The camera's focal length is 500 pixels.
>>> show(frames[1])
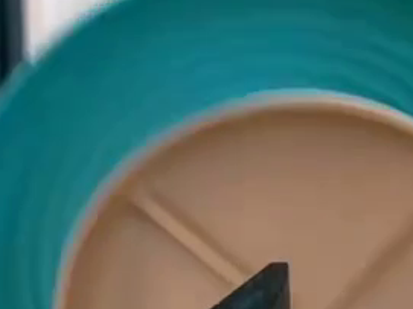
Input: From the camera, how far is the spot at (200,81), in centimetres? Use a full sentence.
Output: The range from the camera to the spot at (200,81) is 20.3 centimetres.
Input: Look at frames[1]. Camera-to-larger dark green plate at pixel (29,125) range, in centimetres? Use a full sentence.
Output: The larger dark green plate at pixel (29,125) sits 20.9 centimetres from the camera.
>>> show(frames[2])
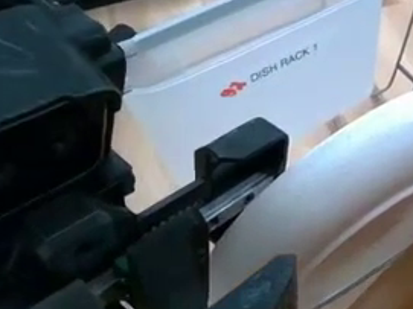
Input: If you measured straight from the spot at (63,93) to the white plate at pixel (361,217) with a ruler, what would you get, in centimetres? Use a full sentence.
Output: Taking depth into account, the spot at (63,93) and the white plate at pixel (361,217) are 13.2 centimetres apart.
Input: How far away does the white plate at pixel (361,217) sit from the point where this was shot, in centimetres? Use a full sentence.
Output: The camera sees the white plate at pixel (361,217) at a depth of 21.0 centimetres.
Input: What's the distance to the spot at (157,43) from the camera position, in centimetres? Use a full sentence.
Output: The distance from the camera to the spot at (157,43) is 33.7 centimetres.
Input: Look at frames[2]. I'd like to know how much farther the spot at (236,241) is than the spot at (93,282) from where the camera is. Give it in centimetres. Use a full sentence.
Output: Relative to the spot at (93,282), the spot at (236,241) is further back by 4.6 centimetres.
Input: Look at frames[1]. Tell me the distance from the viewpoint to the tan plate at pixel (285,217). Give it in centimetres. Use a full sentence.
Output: The range from the camera to the tan plate at pixel (285,217) is 19.1 centimetres.
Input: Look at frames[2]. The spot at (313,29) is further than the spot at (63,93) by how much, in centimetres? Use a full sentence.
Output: From the viewpoint, the spot at (313,29) is farther than the spot at (63,93) by approximately 17.8 centimetres.
